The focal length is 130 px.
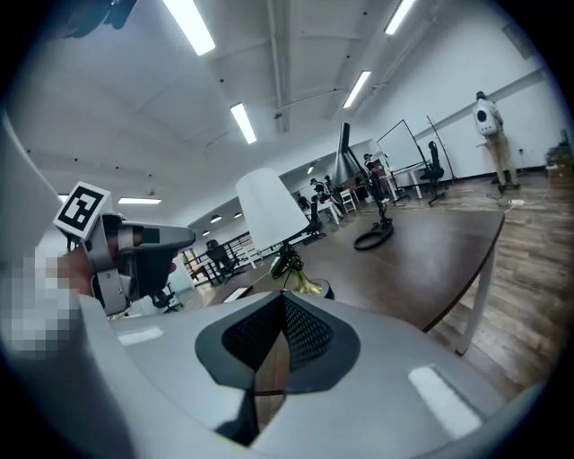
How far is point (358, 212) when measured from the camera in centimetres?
406.2

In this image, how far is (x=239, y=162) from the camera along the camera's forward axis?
145.07 inches

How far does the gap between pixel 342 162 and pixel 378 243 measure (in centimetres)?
34.7

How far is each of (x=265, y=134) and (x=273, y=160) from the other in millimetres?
810

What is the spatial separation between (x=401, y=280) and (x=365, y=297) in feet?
0.32

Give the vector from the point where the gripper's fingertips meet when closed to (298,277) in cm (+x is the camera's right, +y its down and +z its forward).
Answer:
(4.1, 8.7, 24.7)

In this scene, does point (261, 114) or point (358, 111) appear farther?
point (358, 111)

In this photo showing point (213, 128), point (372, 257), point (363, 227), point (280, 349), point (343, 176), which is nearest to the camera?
point (280, 349)

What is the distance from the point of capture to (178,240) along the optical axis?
0.15m

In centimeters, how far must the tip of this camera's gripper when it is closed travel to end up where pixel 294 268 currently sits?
24.5

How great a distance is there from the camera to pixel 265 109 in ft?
8.27

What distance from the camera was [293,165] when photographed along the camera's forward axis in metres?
3.75

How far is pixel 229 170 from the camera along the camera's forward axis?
370.1 centimetres

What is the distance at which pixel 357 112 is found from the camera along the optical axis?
3384 millimetres

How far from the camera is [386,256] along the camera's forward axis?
1.190ft

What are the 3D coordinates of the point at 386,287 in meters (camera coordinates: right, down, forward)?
(0.237, 0.145, 0.261)

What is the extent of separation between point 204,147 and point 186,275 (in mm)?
4114

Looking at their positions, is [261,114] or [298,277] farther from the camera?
[261,114]

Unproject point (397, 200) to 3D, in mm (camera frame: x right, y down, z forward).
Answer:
(2945, -669, 2936)

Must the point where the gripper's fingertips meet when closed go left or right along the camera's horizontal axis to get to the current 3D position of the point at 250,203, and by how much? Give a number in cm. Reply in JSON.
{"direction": "left", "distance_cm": 7.1}

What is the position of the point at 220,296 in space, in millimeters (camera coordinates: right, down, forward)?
(-358, 387, 653)

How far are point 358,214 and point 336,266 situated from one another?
388.7 centimetres

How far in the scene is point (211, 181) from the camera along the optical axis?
3.70m

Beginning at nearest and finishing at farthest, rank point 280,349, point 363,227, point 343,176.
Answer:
point 280,349, point 343,176, point 363,227

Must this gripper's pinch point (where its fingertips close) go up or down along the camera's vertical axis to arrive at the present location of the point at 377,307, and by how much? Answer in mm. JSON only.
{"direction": "down", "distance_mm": 118}

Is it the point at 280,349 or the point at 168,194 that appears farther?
the point at 168,194

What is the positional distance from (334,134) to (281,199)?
456.6 centimetres
